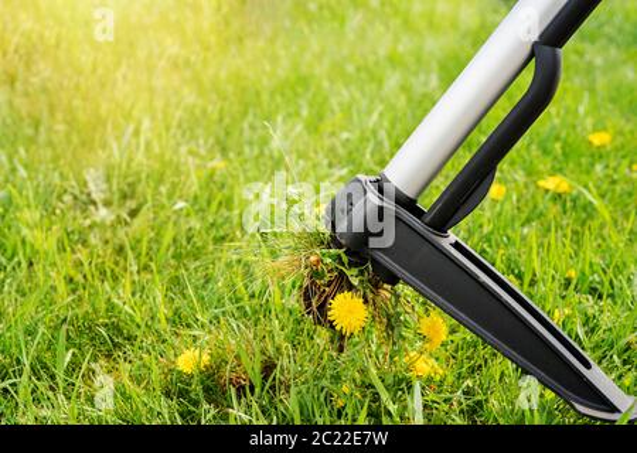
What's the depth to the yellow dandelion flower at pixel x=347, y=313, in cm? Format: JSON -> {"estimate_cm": 110.3}
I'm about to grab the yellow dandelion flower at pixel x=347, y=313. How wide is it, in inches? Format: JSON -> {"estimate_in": 1.3}
